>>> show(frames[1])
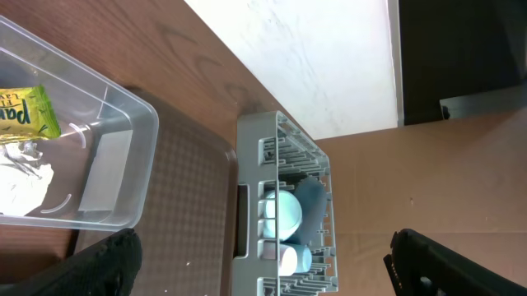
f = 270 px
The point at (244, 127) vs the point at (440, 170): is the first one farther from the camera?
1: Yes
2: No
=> 2
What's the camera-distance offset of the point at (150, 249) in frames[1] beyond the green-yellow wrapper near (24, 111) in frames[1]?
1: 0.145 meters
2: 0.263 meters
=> 1
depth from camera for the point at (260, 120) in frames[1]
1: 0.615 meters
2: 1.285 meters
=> 1
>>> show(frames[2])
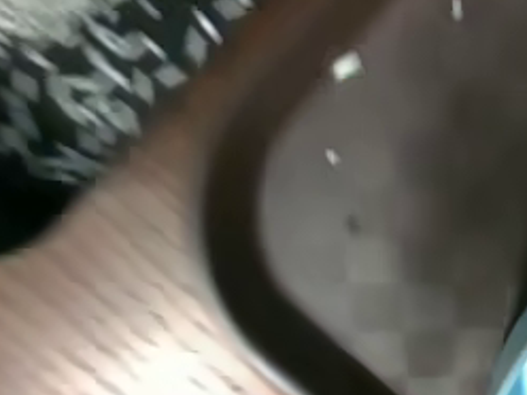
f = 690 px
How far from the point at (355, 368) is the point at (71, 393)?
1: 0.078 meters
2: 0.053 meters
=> 1
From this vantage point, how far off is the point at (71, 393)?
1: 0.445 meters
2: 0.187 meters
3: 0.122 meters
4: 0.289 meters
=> 2
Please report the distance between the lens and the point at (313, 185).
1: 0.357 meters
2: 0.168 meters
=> 2
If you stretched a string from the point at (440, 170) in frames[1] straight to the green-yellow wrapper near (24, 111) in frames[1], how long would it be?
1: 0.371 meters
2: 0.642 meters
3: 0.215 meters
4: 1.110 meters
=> 4
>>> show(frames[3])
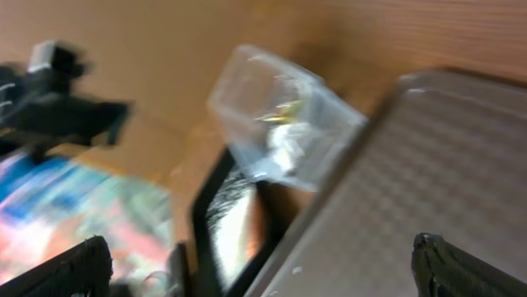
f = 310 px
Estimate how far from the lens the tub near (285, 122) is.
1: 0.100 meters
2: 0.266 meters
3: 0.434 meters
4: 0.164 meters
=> 3
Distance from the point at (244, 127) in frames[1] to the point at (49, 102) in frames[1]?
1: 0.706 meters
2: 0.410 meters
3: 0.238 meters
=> 2
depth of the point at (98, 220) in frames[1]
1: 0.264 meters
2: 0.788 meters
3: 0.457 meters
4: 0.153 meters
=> 1
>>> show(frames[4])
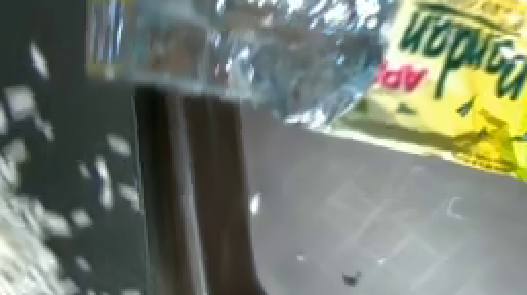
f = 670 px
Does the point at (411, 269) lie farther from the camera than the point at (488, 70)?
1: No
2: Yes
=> 2
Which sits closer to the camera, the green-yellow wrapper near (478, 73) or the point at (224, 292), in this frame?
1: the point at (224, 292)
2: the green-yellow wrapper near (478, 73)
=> 2
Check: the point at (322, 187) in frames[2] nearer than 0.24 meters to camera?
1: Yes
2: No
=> 1
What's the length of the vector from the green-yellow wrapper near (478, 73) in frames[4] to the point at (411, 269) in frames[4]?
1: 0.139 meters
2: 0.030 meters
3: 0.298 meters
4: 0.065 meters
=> 4
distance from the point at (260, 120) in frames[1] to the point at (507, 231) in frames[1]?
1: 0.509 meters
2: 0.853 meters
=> 2
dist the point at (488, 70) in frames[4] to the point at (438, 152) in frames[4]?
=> 0.026 meters
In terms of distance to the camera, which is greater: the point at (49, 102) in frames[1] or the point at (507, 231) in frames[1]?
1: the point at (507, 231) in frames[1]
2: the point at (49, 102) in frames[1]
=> 1
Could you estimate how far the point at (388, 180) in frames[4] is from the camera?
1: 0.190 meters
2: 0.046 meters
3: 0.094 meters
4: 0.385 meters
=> 1
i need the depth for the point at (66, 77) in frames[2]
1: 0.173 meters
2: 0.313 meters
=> 1
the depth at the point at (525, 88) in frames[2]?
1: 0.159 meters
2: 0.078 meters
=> 1
